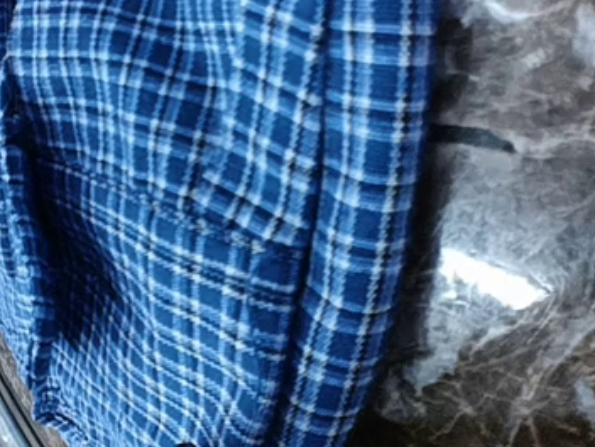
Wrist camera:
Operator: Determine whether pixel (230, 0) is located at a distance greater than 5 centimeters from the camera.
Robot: yep
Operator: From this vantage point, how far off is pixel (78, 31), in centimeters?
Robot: Roughly 8.8 centimeters.
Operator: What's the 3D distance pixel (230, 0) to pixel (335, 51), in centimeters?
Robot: That's roughly 2.1 centimeters.
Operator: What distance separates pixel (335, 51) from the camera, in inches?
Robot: Estimated at 2.6 inches.
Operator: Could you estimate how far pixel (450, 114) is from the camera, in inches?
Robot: Roughly 2.7 inches from the viewpoint.
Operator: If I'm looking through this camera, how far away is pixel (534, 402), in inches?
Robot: About 2.7 inches from the camera.
